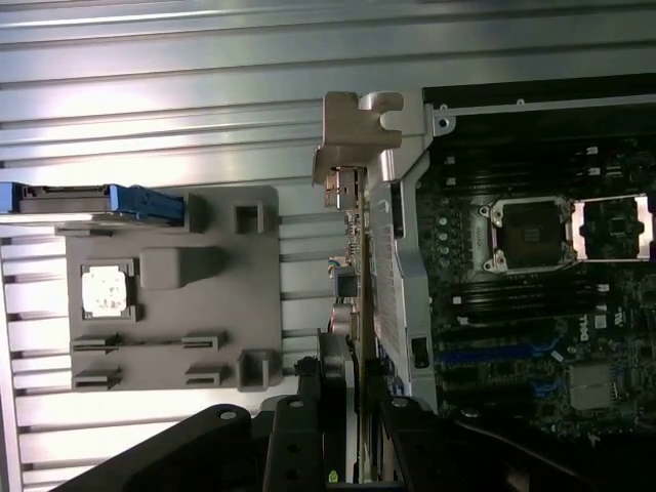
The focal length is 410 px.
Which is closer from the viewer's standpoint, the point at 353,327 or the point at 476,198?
the point at 353,327

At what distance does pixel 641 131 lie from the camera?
0.39 metres

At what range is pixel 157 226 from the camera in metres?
0.35

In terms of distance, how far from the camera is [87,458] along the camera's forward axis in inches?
16.77

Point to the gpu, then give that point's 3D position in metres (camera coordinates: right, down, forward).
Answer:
[360,282], at (0.012, 0.012, 0.151)

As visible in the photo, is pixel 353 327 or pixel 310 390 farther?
pixel 353 327

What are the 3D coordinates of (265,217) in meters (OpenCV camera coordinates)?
(-0.063, -0.034, 0.415)

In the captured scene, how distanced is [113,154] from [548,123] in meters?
0.41

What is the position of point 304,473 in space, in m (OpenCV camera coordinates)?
(-0.004, 0.042, 0.075)

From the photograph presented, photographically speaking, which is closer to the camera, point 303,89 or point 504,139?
point 504,139

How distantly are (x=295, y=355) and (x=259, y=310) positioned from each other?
61mm

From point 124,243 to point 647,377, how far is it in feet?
1.83

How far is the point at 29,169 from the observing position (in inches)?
16.59

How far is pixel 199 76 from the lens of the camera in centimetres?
42.0

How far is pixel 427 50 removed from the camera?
1.374ft

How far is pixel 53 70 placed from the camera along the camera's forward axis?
1.375 feet

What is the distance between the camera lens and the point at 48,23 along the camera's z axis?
1.372ft

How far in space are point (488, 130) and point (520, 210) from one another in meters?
0.12
